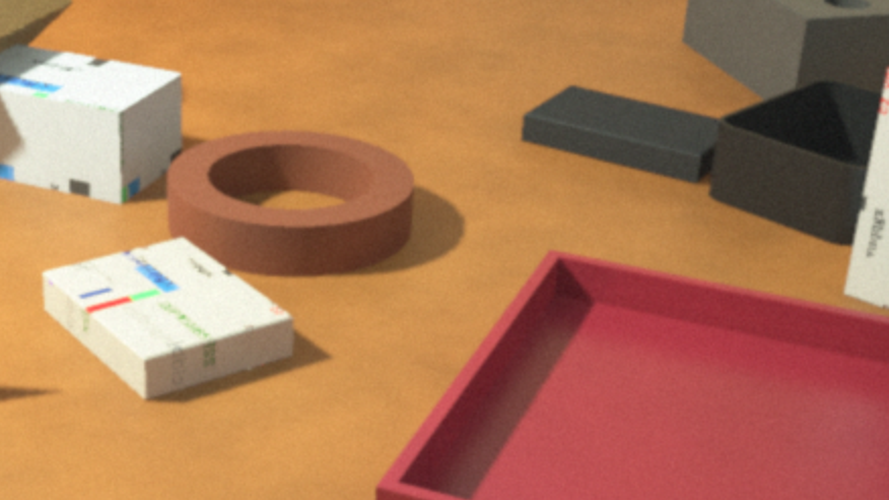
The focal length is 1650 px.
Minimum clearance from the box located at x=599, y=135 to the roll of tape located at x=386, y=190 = 0.106 metres
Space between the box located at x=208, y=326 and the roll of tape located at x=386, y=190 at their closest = 0.016 metres
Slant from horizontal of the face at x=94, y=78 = 0 deg
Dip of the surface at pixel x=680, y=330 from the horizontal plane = 2 deg
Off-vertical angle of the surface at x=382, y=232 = 0 deg
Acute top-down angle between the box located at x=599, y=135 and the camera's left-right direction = 29 deg
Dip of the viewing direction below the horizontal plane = 25 deg
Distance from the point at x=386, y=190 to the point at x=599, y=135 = 0.151 metres
